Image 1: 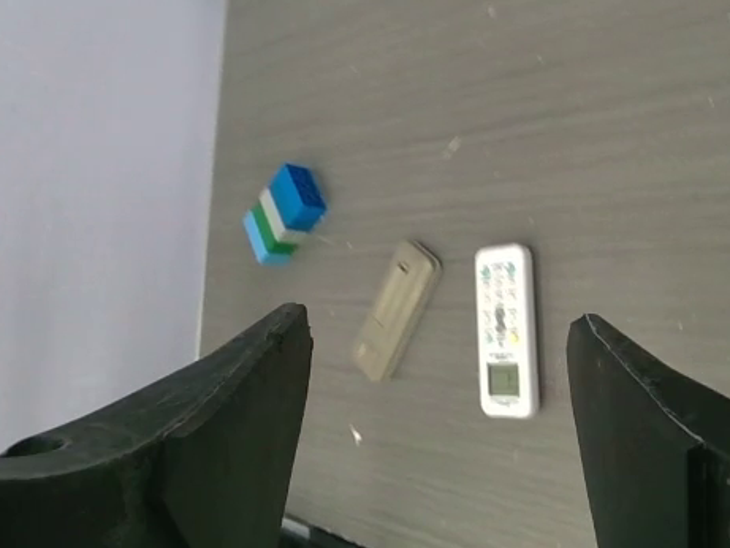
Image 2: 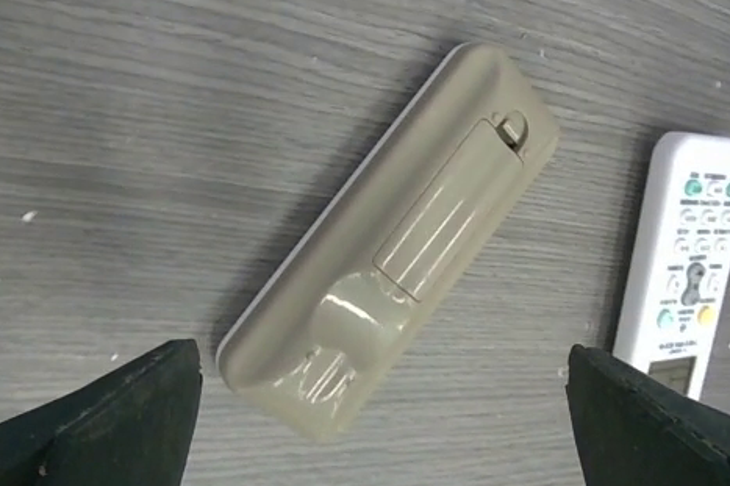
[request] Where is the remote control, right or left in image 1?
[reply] Right.
